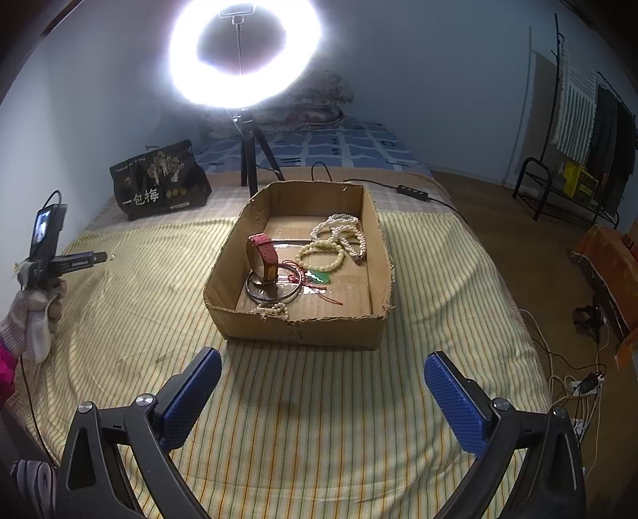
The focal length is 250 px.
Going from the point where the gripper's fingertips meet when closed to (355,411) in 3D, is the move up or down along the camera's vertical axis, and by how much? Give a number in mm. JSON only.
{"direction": "down", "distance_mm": 81}

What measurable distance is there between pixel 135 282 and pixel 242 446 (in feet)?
0.977

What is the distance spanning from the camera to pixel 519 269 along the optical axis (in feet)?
2.723

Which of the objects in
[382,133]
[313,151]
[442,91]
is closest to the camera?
[313,151]

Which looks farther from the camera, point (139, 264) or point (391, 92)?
point (391, 92)

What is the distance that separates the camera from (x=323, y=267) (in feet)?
1.018

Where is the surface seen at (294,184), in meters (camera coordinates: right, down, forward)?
(-0.041, -0.151, 0.378)

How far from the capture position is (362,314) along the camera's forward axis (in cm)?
25.9

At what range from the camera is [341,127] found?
3.635ft

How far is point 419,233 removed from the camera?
372 millimetres

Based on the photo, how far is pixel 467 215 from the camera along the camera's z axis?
1.125 meters

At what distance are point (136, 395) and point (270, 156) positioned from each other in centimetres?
47.9

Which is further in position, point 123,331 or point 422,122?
point 422,122

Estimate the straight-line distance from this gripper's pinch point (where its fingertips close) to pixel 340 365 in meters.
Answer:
0.109

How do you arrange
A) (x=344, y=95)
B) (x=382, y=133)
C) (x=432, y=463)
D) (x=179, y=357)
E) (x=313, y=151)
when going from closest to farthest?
1. (x=432, y=463)
2. (x=179, y=357)
3. (x=313, y=151)
4. (x=344, y=95)
5. (x=382, y=133)

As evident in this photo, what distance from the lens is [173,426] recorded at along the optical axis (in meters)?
0.061

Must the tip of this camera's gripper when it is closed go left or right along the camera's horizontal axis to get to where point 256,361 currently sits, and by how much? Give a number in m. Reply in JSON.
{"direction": "left", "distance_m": 0.063}

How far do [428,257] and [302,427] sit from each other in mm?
276

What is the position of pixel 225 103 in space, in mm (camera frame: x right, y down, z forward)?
(-173, -318, 340)

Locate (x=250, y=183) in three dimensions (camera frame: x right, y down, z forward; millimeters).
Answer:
(-136, -183, 442)

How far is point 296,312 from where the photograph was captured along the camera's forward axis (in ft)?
0.865

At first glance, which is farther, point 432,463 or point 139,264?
point 139,264

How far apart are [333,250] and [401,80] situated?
1.568m

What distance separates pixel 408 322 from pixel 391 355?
0.151 feet

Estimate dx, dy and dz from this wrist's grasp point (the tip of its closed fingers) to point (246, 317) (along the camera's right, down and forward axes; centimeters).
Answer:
(-6.2, -0.4, 6.5)

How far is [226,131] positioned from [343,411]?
1.269 meters

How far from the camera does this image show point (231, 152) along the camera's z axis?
0.801 m
